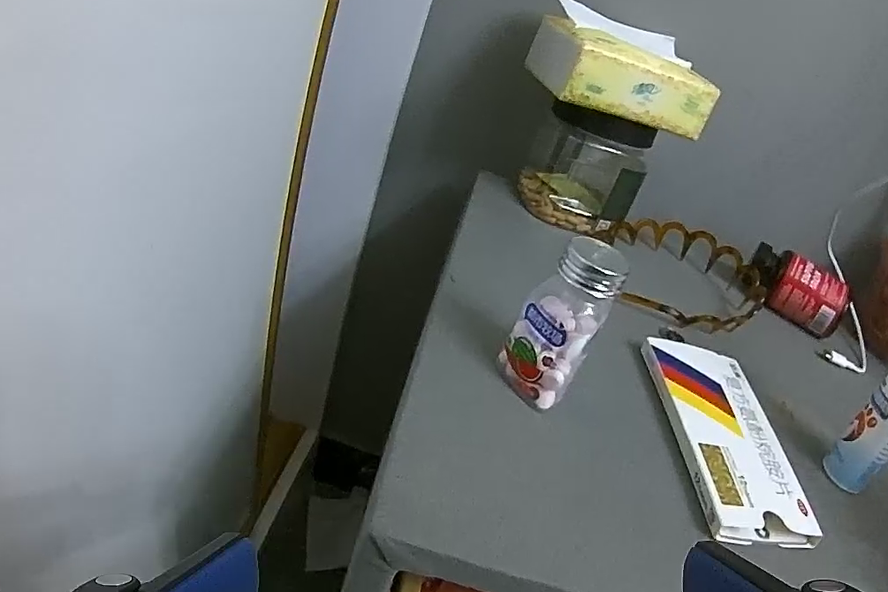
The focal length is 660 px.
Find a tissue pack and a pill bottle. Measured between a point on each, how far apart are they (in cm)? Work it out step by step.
Tissue pack: at (594, 69), depth ≈ 46.6 cm
Pill bottle: at (560, 316), depth ≈ 34.5 cm
Gap across the image ≈ 21.5 cm
Depth gap = 46.6 − 34.5 = 12.1 cm
Total distance = √(gap across the image² + depth gap²) = √(21.5² + 12.1²) = 24.7 cm
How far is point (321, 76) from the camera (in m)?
0.436
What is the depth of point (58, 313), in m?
0.249
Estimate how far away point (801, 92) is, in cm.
57.0
